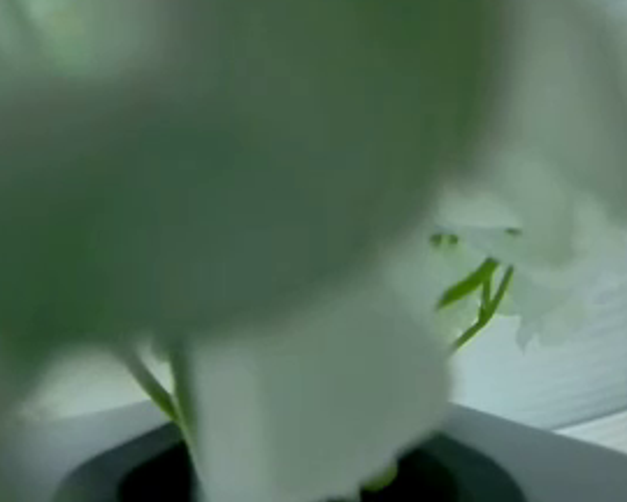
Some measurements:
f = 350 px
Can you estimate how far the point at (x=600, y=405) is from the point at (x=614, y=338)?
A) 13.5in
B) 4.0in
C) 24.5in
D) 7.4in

B

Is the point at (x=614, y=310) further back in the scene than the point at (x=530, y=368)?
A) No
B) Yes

A

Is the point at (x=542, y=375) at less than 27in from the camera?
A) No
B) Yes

B

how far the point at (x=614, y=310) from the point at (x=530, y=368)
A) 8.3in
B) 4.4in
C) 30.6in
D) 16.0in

B

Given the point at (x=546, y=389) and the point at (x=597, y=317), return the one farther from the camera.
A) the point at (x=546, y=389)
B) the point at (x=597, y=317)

A

